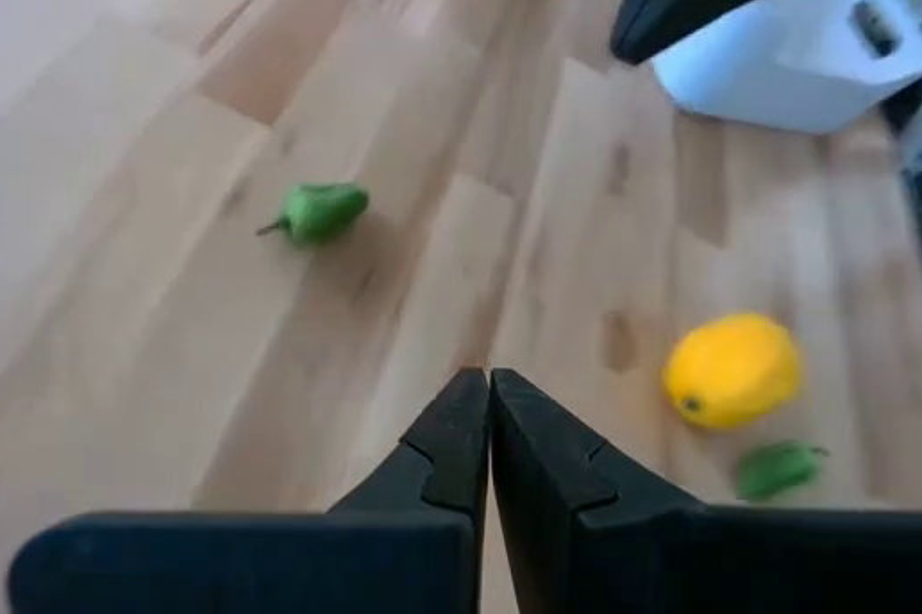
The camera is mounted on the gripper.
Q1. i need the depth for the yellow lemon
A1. 0.249 m

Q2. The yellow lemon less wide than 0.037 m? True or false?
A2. False

